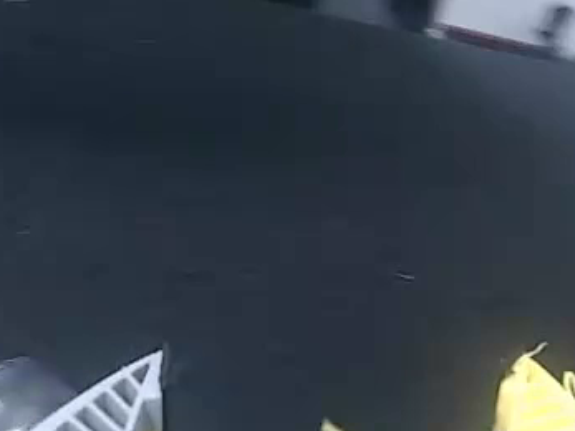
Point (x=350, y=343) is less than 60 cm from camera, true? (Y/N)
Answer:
Y
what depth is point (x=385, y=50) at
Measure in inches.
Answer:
I'd say 17.7 in.
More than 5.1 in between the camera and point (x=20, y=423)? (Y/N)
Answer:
Y
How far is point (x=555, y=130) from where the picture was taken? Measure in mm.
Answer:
Roughly 428 mm.
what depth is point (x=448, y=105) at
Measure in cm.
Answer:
It's roughly 42.4 cm from the lens.
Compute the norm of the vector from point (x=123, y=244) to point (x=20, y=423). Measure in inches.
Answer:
roughly 3.4 in
